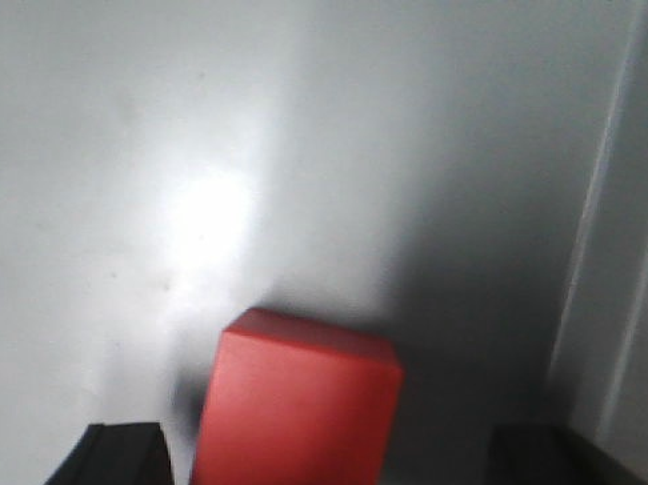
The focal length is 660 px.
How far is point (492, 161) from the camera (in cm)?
15.5
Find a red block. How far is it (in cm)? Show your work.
Location: (303, 396)
Edge pixels: (206, 402), (385, 444)
Apparent span = sqrt((385 - 206)^2 + (444 - 402)^2) = 184 px
Physical span: about 3.5 cm
Depth = focal length * physical span / apparent span = 660 * 3.5 / 184 = 12.6 cm
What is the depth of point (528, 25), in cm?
15.2
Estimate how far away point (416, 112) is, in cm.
15.5
